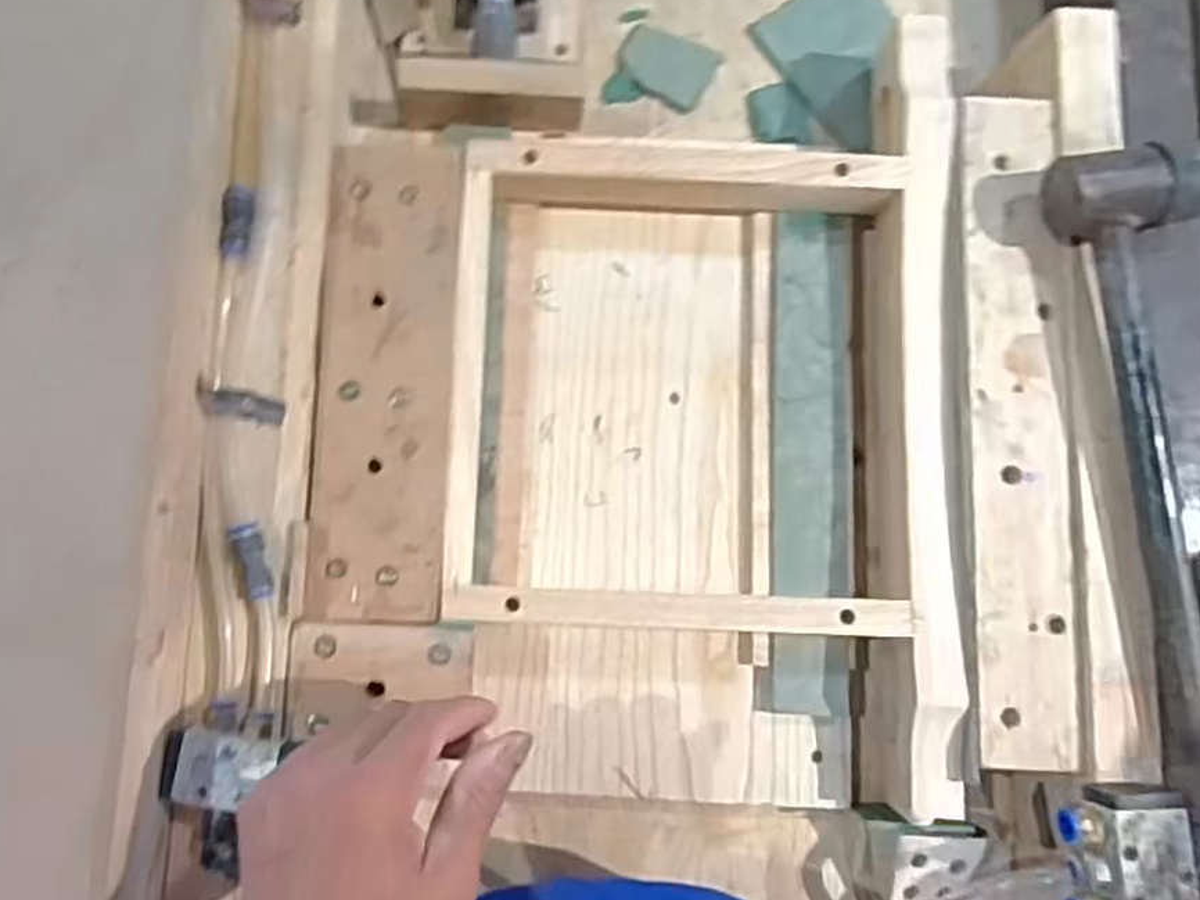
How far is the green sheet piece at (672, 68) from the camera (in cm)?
64.2
